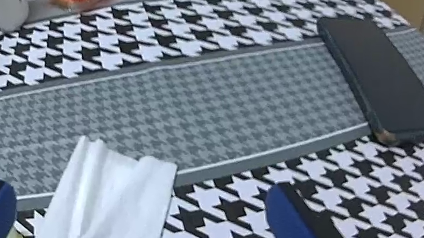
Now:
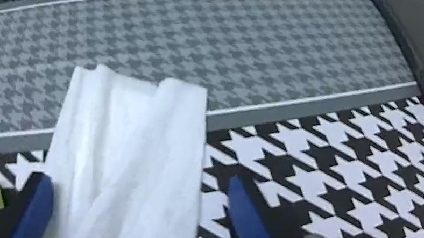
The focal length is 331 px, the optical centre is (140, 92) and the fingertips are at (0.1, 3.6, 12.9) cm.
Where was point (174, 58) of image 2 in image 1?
[150, 130]
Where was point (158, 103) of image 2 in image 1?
[136, 174]
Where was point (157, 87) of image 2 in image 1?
[137, 161]
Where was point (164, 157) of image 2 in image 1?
[136, 211]
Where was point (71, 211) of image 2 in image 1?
out of view
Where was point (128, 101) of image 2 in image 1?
[115, 172]
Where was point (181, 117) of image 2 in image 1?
[152, 183]
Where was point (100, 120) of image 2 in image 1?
[92, 183]
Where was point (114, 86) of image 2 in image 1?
[103, 157]
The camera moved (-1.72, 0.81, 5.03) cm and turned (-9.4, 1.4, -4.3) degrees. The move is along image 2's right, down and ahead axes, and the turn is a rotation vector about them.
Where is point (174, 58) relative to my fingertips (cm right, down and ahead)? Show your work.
Same point in image 1: (150, 130)
Lens distortion: small
With the camera's turn undone = (150, 130) rotated by (9.4, -1.4, 4.3) degrees = (141, 76)
Disparity in x = 141 - 174 = -33 px
Pixels from centre = 141 - 140 = 1 px
Depth = (focal length * move right - pixels from centre * move ahead) / disparity = (331 * (-1.72) - 1 * 5.03) / (-33) = (-569.32 - 5.03) / (-33) = -574.35 / (-33) = 17.4 cm
Right of the camera = (x - centre x) * depth / focal length = (174 - 140) * 17.4 / 331 = 1.8 cm
Down from the camera = (y - centre y) * depth / focal length = (58 - 92) * 17.4 / 331 = -1.8 cm
From the fingertips = (right, down, depth) - fingertips = (1.8, -1.8, 17.4) - (0.1, 3.6, 12.9) = (1.7, -5.4, 4.5) cm
Would the fingertips close on that exact spot? no
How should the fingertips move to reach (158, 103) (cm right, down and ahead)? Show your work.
Same point in image 1: (136, 174)
Lens distortion: small
With the camera's turn undone = (136, 174) rotated by (9.4, -1.4, 4.3) degrees = (124, 117)
Disparity in x = 124 - 158 = -34 px
Pixels from centre = 124 - 140 = -16 px
Depth = (focal length * move right - pixels from centre * move ahead) / disparity = (331 * (-1.72) - (-16) * 5.03) / (-34) = (-569.32 - (-80.48)) / (-34) = -488.84 / (-34) = 14.4 cm
Right of the camera = (x - centre x) * depth / focal length = (158 - 140) * 14.4 / 331 = 0.8 cm
Down from the camera = (y - centre y) * depth / focal length = (103 - 92) * 14.4 / 331 = 0.5 cm
From the fingertips = (right, down, depth) - fingertips = (0.8, 0.5, 14.4) - (0.1, 3.6, 12.9) = (0.7, -3.1, 1.5) cm
Would the fingertips close on that exact spot? no
